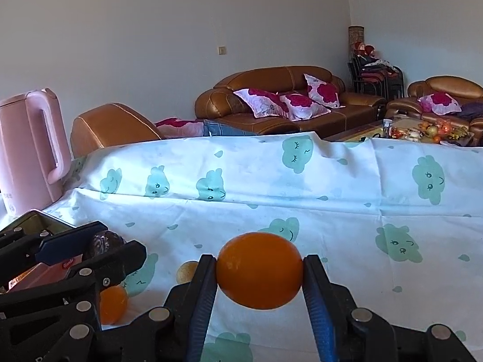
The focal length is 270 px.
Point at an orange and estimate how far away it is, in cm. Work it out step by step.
Position in the image: (260, 270)
Endpoints: (259, 231), (259, 310)
Span in pixels = 310 − 231 = 79 px
Actual span ≈ 3.4 cm
Distance from the camera = focal length × actual span / span in pixels = 270 × 3.4 / 79 = 11.6 cm
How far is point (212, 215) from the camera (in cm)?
32.8
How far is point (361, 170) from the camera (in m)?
0.316
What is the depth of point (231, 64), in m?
2.640
